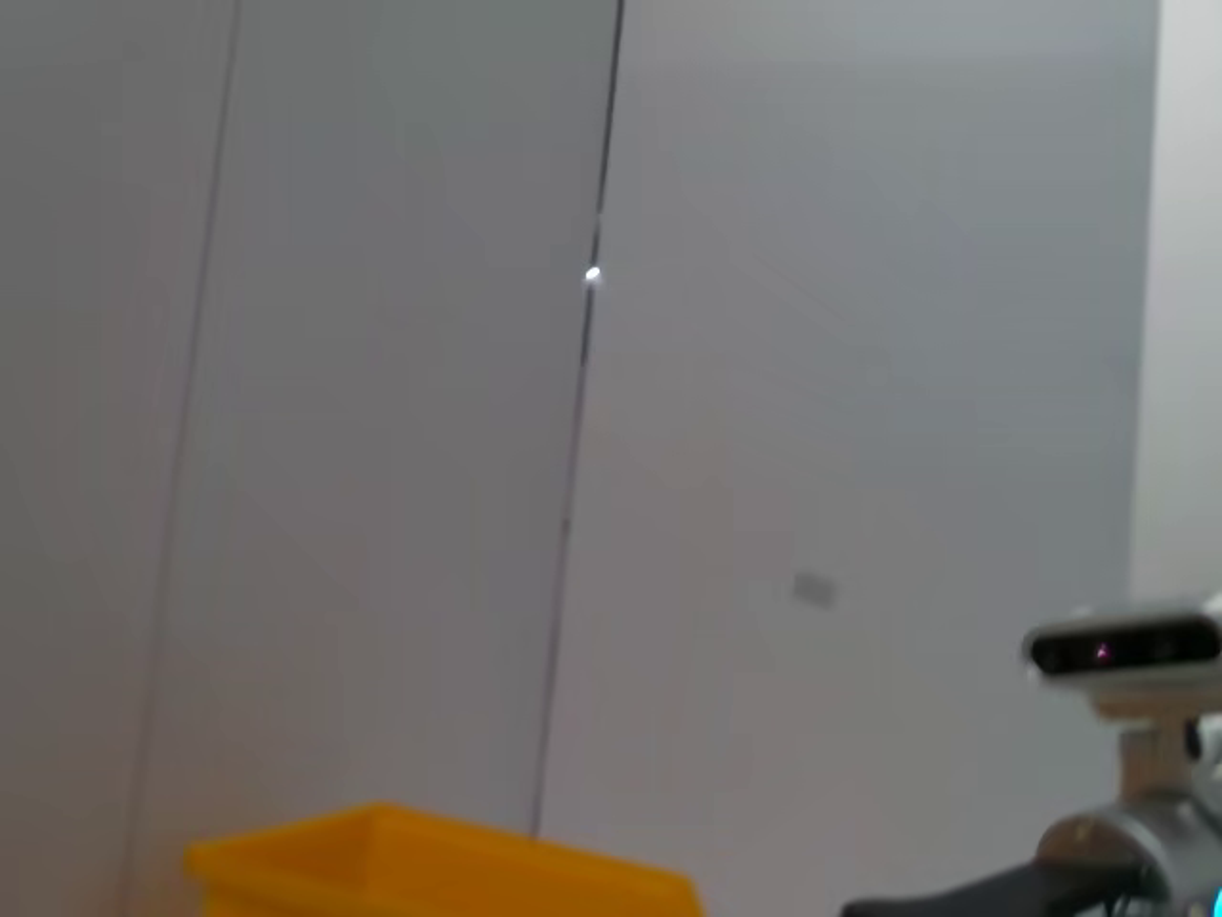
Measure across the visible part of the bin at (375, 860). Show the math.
Actual span ≈ 19.3 cm
Edge pixels: (188, 860), (615, 860)
Span in the image = 615 - 188 = 427 px
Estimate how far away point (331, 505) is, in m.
0.646
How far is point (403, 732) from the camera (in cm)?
72.5
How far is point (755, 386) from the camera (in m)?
0.871
